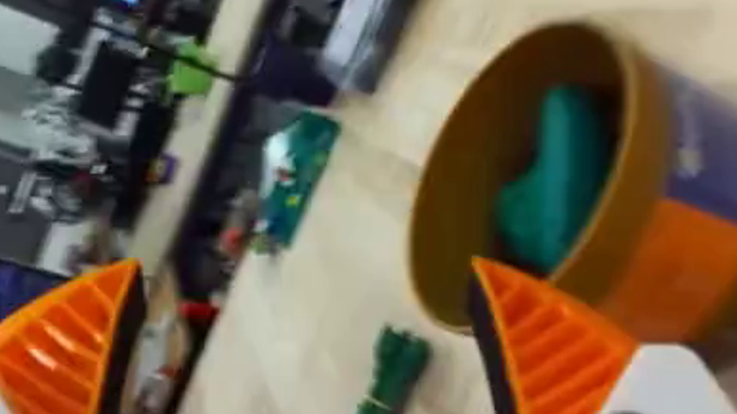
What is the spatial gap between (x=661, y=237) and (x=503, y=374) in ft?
0.456

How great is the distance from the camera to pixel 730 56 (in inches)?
13.47

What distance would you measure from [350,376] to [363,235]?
0.127 meters

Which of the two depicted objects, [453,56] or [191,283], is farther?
[191,283]

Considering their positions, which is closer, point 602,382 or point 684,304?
point 602,382

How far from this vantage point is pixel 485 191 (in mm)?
367

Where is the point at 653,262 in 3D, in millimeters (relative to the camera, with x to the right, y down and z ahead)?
(102, 20, 264)

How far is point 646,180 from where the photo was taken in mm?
246

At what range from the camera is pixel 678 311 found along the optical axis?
0.931 feet

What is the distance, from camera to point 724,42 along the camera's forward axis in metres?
0.347

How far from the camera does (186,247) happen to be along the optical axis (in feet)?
4.726

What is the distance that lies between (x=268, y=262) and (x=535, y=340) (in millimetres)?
699

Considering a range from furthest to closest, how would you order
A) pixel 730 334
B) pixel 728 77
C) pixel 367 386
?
1. pixel 367 386
2. pixel 728 77
3. pixel 730 334

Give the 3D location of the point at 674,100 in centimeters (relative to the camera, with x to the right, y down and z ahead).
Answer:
(10.7, -3.8, 26.3)

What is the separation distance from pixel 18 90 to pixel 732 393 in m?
4.916

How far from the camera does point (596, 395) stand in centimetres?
12.9

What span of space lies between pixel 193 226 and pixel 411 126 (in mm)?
937

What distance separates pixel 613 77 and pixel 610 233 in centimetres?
9.3

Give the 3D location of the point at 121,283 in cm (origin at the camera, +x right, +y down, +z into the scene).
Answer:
(-6.0, 1.8, 16.2)

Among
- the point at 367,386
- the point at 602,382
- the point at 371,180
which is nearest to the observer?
the point at 602,382

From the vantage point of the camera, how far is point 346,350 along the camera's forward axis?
58.0cm

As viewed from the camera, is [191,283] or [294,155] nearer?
[294,155]

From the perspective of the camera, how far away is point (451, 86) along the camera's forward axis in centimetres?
56.3
